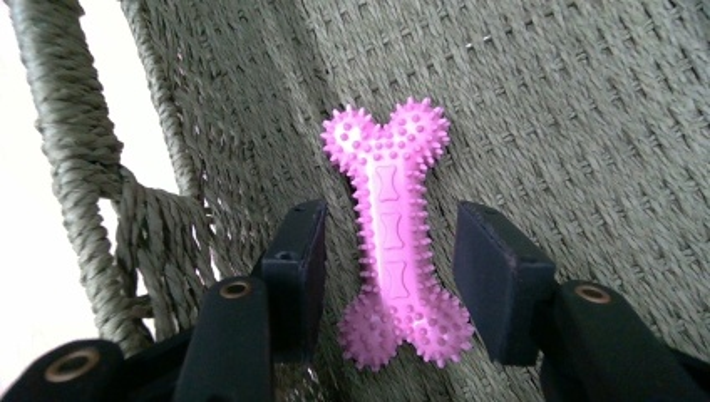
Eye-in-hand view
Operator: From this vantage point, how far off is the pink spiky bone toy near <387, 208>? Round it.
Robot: 6 inches
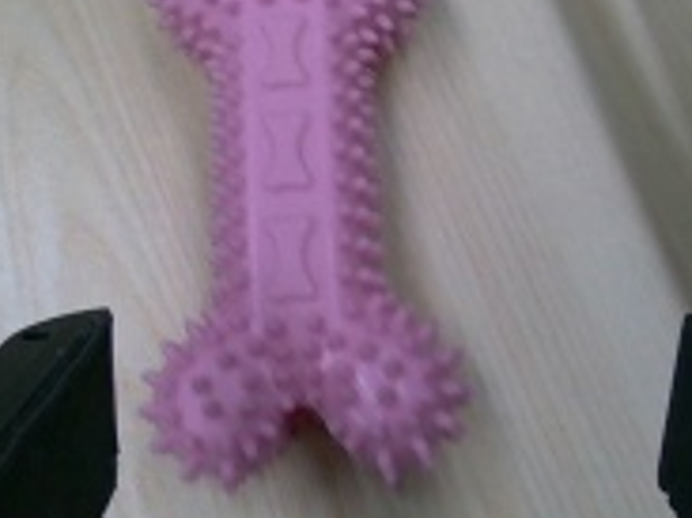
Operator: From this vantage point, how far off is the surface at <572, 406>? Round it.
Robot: 7 inches
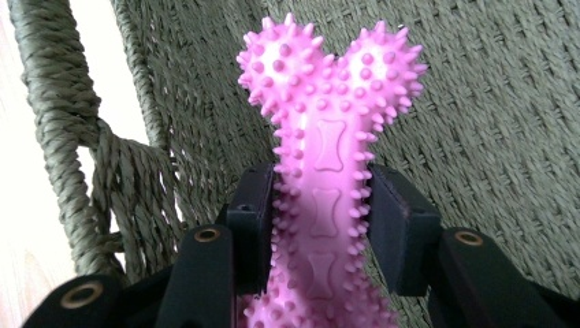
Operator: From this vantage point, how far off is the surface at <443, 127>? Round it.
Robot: 7 inches
